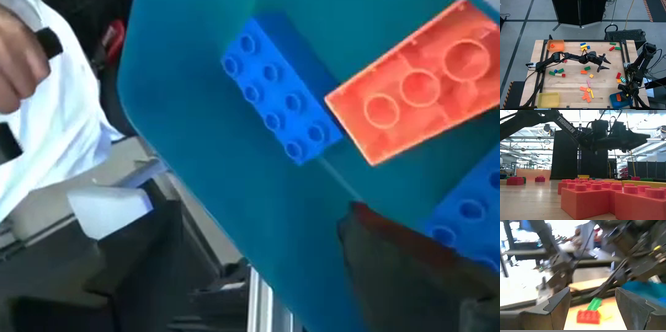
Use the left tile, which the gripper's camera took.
you're the gripper. is the orange block located at [437, 80] less than 0.1 meters from your fingertips?
Yes
